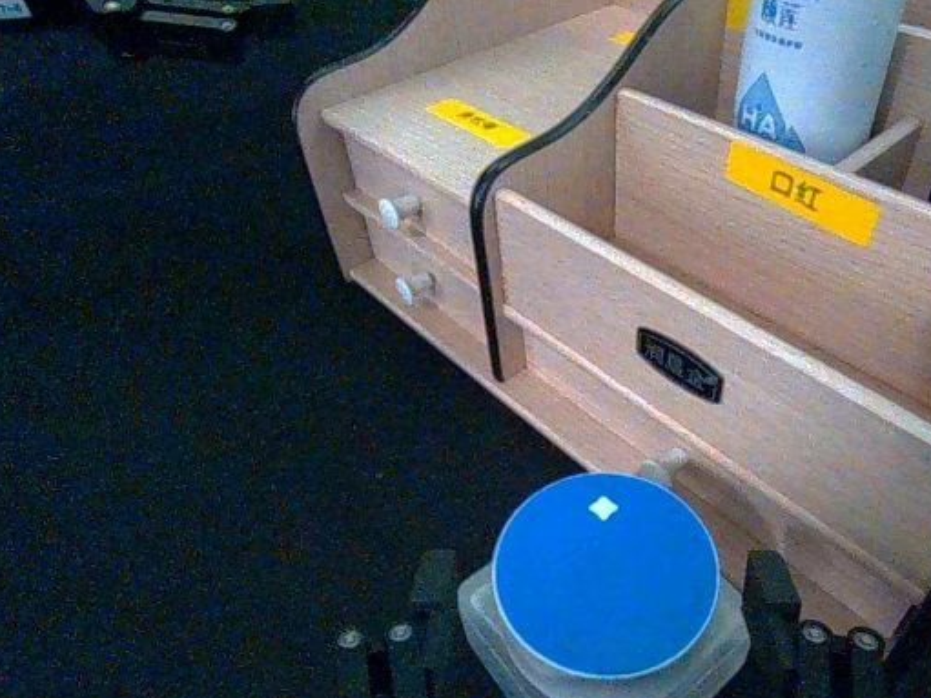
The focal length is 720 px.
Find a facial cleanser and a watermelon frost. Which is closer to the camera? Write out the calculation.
Facial cleanser: pixel (826, 28), depth: about 19.8 cm
Watermelon frost: pixel (607, 589), depth: about 16.4 cm
Compare the depths: 16.4 < 19.8
Answer: watermelon frost
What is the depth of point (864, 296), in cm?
21.0
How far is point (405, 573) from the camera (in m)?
0.232
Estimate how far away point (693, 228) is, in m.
0.249
